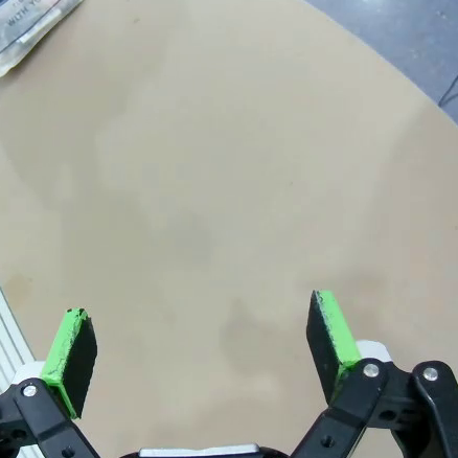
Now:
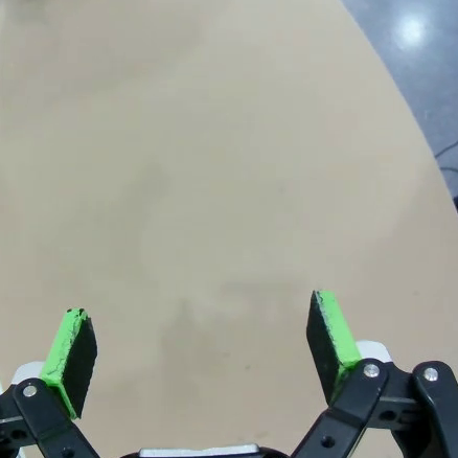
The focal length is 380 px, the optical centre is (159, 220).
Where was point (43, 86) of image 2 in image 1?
[42, 171]
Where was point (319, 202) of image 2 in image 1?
[328, 180]
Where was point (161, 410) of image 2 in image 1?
[248, 431]
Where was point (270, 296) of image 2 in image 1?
[314, 287]
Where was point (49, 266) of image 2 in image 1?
[102, 331]
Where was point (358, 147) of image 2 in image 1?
[346, 113]
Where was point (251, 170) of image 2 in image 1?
[254, 176]
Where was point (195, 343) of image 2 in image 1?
[259, 357]
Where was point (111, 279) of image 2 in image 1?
[162, 324]
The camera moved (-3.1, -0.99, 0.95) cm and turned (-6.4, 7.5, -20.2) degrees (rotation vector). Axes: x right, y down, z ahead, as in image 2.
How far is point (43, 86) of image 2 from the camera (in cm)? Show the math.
Match in image 1: (42, 171)
Lens distortion: too large to triangulate
Depth ≈ 48.7 cm
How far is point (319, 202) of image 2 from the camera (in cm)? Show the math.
Match in image 1: (328, 180)
Lens distortion: too large to triangulate
Depth ≈ 39.9 cm
